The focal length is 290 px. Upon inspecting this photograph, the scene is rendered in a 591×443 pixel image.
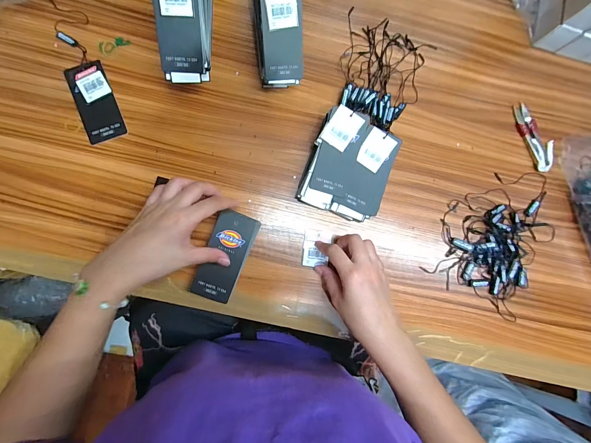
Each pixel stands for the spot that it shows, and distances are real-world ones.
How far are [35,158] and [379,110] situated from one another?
461mm

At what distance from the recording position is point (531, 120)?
44.2 cm

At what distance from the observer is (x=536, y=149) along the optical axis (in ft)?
1.44

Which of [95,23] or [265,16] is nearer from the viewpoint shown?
[265,16]

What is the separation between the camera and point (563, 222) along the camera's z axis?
0.45 metres

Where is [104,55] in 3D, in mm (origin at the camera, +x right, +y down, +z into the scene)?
(-257, -224, 370)

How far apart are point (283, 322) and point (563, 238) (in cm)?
43.6

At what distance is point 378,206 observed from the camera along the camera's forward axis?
0.40 meters

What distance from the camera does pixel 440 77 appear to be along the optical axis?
0.44m

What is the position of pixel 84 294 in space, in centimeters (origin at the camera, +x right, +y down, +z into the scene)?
(-19.5, 6.7, 26.0)

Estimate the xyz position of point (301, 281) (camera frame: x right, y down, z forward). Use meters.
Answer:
(0.007, 0.079, 0.389)

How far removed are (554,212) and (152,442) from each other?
0.57m

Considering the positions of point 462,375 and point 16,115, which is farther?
point 462,375

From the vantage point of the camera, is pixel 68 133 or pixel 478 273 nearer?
pixel 68 133

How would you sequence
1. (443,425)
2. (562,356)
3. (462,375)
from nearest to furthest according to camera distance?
1. (443,425)
2. (562,356)
3. (462,375)

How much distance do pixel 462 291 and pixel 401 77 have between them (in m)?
0.32

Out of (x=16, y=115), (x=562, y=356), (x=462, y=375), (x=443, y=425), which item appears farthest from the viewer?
(x=462, y=375)

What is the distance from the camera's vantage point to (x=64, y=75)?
36.3 centimetres

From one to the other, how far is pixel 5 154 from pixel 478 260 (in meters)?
0.65

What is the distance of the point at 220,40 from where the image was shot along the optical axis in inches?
15.69

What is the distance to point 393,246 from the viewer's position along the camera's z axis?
0.41 meters

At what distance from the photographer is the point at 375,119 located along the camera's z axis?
0.41 m

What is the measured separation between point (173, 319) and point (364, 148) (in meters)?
0.39
